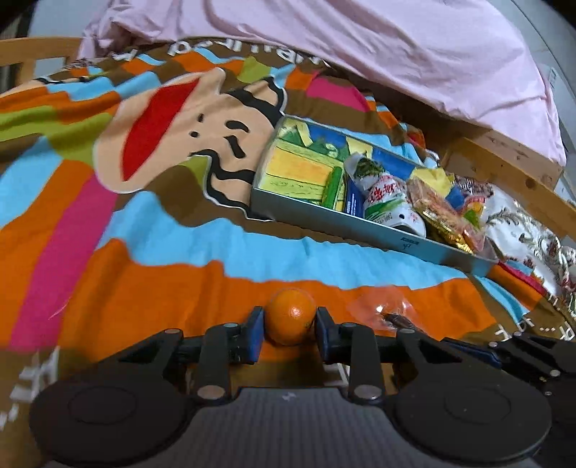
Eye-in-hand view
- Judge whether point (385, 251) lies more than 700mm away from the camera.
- no
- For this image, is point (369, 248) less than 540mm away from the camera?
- yes
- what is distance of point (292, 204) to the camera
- 268mm
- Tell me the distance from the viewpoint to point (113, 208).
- 173mm
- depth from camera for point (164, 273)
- 151mm
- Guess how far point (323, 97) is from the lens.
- 484mm
